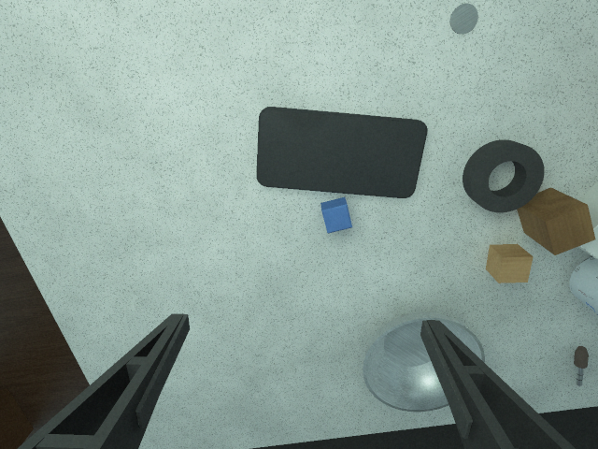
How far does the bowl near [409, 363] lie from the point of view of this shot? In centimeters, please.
42 cm
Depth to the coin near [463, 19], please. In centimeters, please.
29 cm
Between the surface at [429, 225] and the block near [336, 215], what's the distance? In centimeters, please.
10 cm
